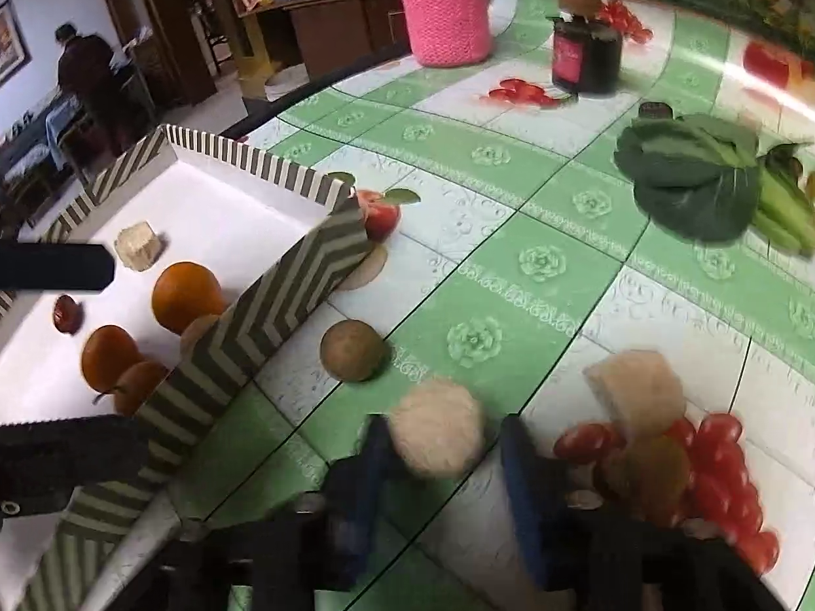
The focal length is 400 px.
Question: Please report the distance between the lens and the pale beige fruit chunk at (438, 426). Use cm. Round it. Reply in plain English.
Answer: The range from the camera to the pale beige fruit chunk at (438, 426) is 11 centimetres.

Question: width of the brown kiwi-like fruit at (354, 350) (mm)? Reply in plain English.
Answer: The breadth of the brown kiwi-like fruit at (354, 350) is about 24 millimetres.

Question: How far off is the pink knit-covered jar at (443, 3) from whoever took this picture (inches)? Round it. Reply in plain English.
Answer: From the viewpoint of this photo, the pink knit-covered jar at (443, 3) is 10 inches away.

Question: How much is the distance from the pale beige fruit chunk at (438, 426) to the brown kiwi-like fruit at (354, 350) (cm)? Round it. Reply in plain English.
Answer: The brown kiwi-like fruit at (354, 350) lies at a distance from the pale beige fruit chunk at (438, 426) of about 4 centimetres.

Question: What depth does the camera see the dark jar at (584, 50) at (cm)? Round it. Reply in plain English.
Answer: The camera sees the dark jar at (584, 50) at a depth of 24 centimetres.

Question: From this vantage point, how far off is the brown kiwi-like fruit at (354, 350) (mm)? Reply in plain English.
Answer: The z-distance from the camera to the brown kiwi-like fruit at (354, 350) is 132 millimetres.

